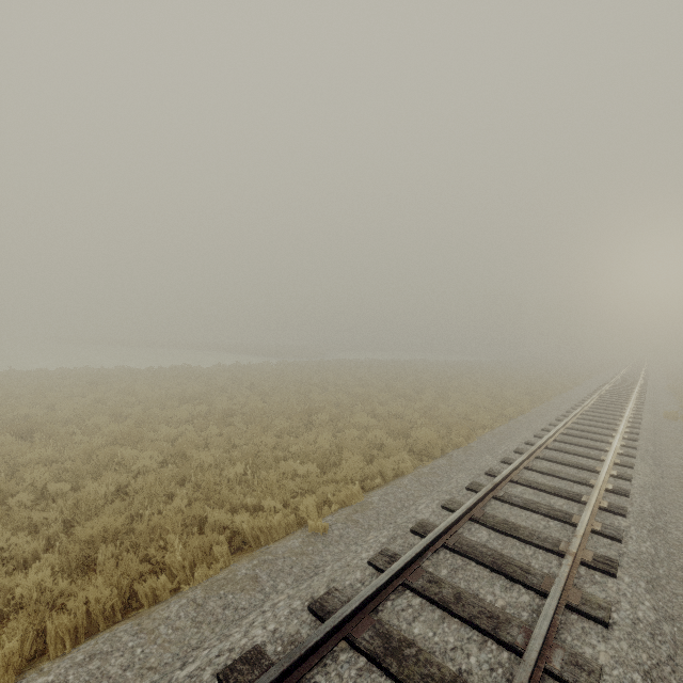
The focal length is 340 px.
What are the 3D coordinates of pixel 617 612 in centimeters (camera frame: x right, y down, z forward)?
(322, 316, 398)

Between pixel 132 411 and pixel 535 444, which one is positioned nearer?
pixel 535 444

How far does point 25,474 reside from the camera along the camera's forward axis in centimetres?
714

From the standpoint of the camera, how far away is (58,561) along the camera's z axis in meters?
5.01

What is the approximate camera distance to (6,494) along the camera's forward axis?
6.59 m

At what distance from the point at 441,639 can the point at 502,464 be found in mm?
5784

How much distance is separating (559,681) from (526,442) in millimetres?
7910

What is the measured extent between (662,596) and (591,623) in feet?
4.82

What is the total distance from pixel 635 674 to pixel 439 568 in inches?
79.3

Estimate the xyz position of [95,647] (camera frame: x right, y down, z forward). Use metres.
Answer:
(-2.49, 3.10, 3.46)

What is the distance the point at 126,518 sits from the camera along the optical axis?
6.36 metres

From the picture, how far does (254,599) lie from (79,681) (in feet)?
5.52

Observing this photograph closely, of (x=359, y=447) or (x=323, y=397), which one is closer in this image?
(x=359, y=447)

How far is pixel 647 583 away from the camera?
14.9 ft

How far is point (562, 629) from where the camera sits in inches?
146

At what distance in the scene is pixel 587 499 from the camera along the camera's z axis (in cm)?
663

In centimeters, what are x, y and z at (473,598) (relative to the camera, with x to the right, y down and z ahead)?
(155, 303, 403)

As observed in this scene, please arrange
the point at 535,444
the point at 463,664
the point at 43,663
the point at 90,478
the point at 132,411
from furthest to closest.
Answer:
the point at 132,411
the point at 535,444
the point at 90,478
the point at 43,663
the point at 463,664

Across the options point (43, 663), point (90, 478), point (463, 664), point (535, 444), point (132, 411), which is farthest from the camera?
point (132, 411)

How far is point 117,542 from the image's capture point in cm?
537

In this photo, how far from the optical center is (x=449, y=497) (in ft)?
21.7

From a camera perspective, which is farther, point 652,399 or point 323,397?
point 652,399
